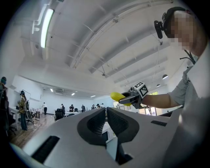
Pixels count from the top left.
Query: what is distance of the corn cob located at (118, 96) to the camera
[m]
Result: 0.27
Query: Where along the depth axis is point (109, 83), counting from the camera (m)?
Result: 4.81
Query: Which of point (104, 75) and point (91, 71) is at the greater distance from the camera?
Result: point (91, 71)
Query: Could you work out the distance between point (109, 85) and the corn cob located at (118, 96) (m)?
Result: 4.44
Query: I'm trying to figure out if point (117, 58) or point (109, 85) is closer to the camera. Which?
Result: point (117, 58)
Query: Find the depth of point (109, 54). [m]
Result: 2.37
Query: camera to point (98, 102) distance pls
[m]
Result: 5.34
